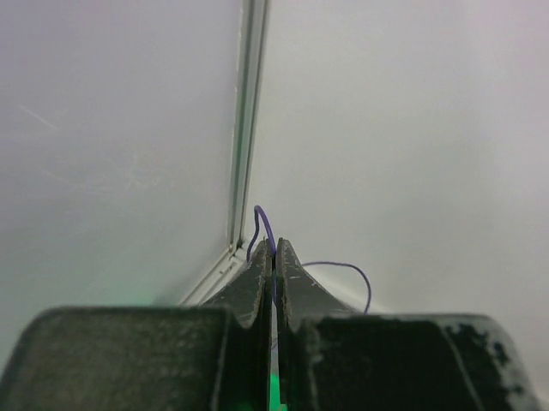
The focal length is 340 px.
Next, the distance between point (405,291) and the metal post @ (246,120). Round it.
As the crow flies, point (405,291) to the metal post @ (246,120) is 18 in.
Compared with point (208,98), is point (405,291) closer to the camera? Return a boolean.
false
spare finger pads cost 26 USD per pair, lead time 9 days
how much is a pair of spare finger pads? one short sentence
A pair of spare finger pads costs 26 USD.
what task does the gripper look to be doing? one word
Grasping
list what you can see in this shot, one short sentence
Dark gripper fingers, a thin purple cord, pale panels, a metal corner strip and a bit of green at the bottom.
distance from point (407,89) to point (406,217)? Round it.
Going straight from point (407,89) to point (406,217) covers 9 in.
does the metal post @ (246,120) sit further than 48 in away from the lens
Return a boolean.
false
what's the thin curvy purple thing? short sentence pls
It looks like a thin, flexible cord or wire.
